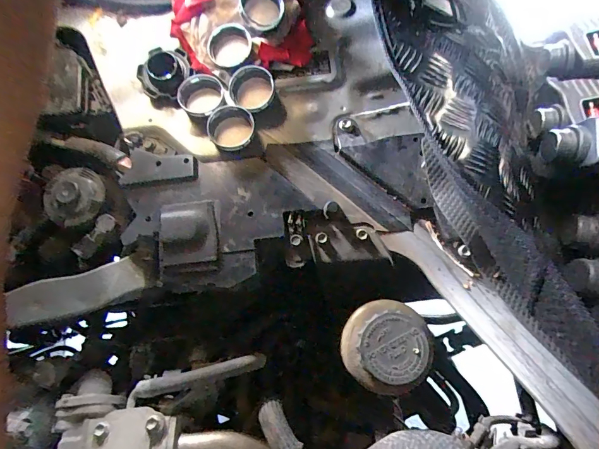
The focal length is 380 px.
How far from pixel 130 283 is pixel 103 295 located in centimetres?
2.7

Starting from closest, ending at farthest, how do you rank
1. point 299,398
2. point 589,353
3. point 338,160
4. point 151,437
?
point 589,353 → point 151,437 → point 338,160 → point 299,398

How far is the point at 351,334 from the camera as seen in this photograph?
1.216 ft

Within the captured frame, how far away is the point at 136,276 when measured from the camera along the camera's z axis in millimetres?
402

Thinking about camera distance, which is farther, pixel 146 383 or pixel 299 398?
pixel 299 398

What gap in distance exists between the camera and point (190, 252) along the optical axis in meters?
0.38

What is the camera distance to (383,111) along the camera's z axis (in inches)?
17.47

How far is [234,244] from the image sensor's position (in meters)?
0.38

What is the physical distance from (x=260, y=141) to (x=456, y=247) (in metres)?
0.23

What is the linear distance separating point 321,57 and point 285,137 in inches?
4.40

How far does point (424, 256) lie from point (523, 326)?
0.342 ft

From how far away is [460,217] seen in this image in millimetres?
367

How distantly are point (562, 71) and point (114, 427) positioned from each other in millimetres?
757

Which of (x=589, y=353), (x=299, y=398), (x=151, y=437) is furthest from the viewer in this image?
(x=299, y=398)

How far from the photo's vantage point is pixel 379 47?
0.45m

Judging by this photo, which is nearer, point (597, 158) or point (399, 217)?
point (399, 217)

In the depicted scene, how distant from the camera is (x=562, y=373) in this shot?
0.32 meters

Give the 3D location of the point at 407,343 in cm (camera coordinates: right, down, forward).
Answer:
(9.9, 10.9, 34.9)

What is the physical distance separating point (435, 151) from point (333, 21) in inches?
8.37

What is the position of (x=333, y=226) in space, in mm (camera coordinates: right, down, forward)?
(35, 2, 392)

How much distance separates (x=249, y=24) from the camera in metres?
0.44

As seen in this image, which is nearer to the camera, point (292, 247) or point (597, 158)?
point (292, 247)

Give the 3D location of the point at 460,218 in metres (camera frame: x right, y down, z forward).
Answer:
(0.155, -0.005, 0.367)
